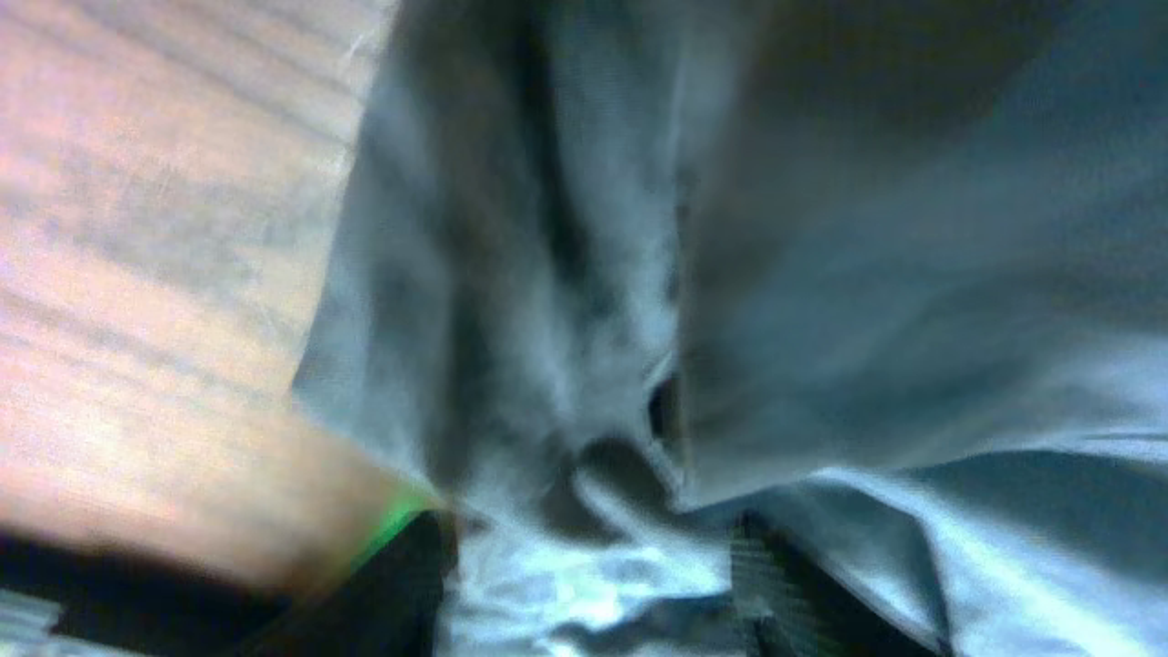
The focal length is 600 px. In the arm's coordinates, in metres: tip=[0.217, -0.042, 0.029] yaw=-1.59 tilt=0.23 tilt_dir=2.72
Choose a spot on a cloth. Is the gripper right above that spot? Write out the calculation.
Cloth: at (800, 201)
Where the gripper would land: (601, 375)
Error right in the picture ~ 0.031 m
Error up in the picture ~ 0.044 m
Picture right, in the arm's axes = (cos(yaw), sin(yaw)) = (cos(-1.59), sin(-1.59)) = (-0.019, -1.000)
Picture up, in the arm's axes = (-sin(yaw), cos(yaw)) = (1.000, -0.019)
Move = error right * picture right + error up * picture up = 0.031 * (-0.019, -1.000) + 0.044 * (1.000, -0.019) = (0.043, -0.032) m
Goal = tip + move = (0.217, -0.042) + (0.043, -0.032) = (0.260, -0.074) m
Distance to move = sqrt(0.043**2 + (-0.032)**2) = 0.054 m
Lined up (within 0.02 m)? 0.054 >= 0.02, so no
